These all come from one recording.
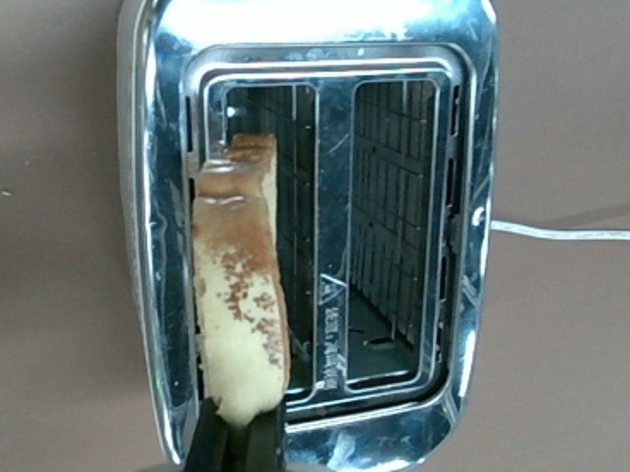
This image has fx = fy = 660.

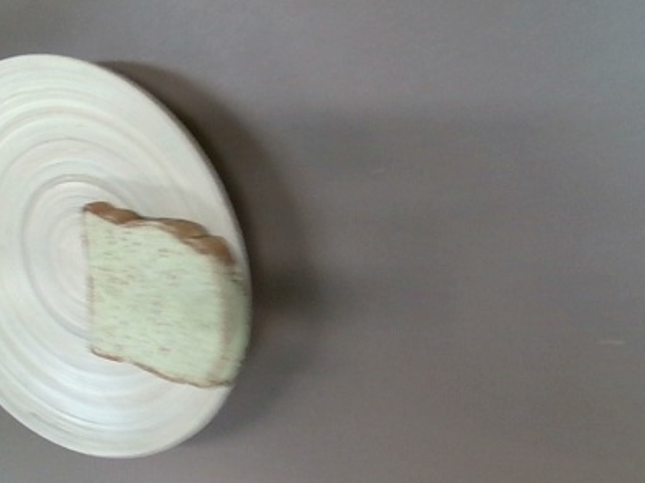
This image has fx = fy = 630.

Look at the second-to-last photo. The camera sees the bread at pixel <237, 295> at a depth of 144 millimetres.
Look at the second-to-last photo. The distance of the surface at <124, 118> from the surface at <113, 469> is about 312 millimetres.
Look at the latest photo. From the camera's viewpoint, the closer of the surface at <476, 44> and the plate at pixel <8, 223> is the surface at <476, 44>.
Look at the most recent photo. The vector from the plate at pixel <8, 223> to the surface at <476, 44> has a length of 370 millimetres.
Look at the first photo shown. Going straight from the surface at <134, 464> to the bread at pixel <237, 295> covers 389 millimetres.
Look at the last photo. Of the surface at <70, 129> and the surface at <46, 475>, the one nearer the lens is the surface at <70, 129>.
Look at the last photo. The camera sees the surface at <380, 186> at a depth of 397 millimetres.
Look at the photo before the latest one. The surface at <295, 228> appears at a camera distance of 279 millimetres.
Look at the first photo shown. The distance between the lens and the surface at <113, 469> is 480 millimetres.
